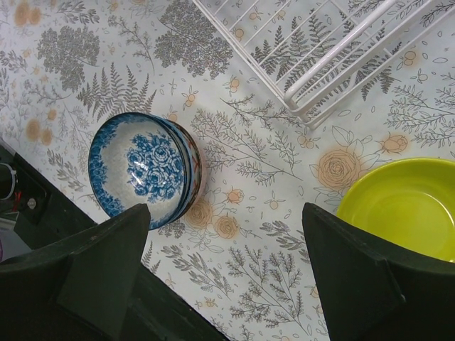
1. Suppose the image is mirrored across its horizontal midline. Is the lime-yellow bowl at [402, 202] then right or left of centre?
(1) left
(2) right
(2) right
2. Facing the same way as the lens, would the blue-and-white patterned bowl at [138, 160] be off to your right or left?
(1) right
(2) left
(2) left
